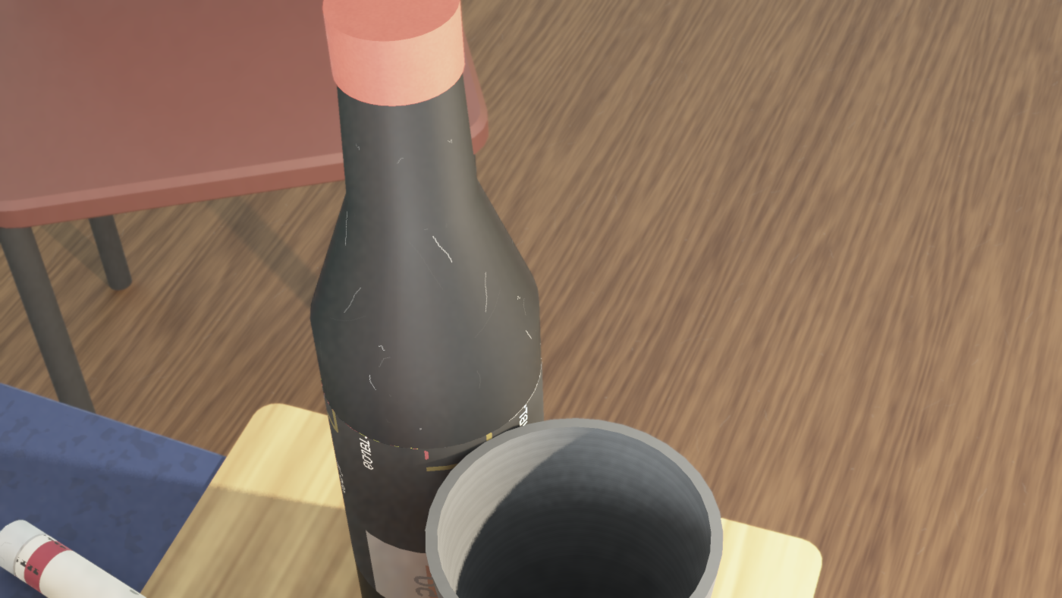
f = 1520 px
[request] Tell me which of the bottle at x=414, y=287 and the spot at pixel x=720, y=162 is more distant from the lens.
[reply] That's the spot at pixel x=720, y=162.
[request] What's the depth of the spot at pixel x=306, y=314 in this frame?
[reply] About 1.79 m from the camera.
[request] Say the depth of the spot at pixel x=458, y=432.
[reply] It's about 0.39 m away.
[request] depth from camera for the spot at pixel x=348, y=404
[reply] Around 0.39 m.
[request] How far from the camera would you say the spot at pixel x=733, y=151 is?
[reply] Maybe 1.98 m.
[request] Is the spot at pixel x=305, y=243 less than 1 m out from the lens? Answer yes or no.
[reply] No.
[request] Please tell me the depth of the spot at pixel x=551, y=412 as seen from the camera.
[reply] Estimated at 1.67 m.
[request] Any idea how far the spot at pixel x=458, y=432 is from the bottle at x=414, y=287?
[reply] That's roughly 0.05 m.
